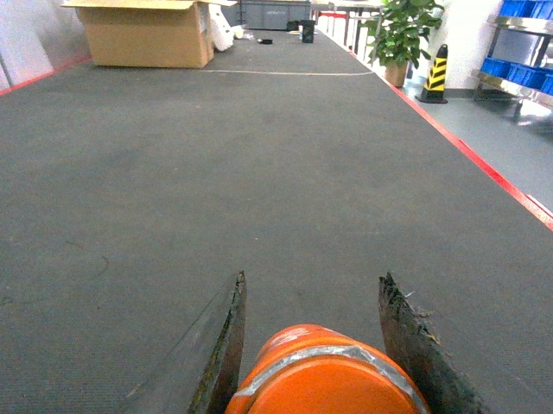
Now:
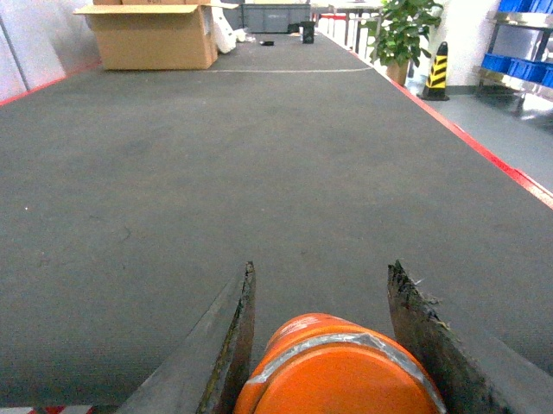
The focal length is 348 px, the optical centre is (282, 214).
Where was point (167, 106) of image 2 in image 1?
[158, 109]
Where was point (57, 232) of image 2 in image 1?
[27, 261]
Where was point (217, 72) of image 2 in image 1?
[212, 72]
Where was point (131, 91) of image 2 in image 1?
[121, 91]
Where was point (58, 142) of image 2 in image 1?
[38, 149]
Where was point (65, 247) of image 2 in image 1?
[34, 280]
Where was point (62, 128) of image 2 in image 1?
[44, 133]
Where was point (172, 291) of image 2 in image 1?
[151, 342]
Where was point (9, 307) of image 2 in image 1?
out of view
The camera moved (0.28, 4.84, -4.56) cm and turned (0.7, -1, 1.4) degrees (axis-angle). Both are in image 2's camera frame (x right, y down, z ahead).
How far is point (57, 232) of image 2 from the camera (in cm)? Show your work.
Same point in image 1: (27, 261)
Lens distortion: small
Without the rotation = (27, 261) rotated by (-0.7, 1, -1.4) degrees = (37, 271)
Parallax in y = 271 - 232 = 39 px
Pixels from centre = 271 - 214 = 57 px
Depth = (focal length × move down - pixels from centre × move ahead) / parallax = (348 × 4.84 - 57 × (-4.56)) / 39 = (1684.32 - (-259.92)) / 39 = 1944.24 / 39 = 49.9 cm
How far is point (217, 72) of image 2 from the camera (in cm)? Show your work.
Same point in image 1: (212, 72)
Lens distortion: small
Without the rotation = (212, 72) rotated by (-0.7, 1, -1.4) degrees = (215, 79)
Parallax in y = 79 - 72 = 7 px, too small to triangulate
Depth ≈ 149.5 cm
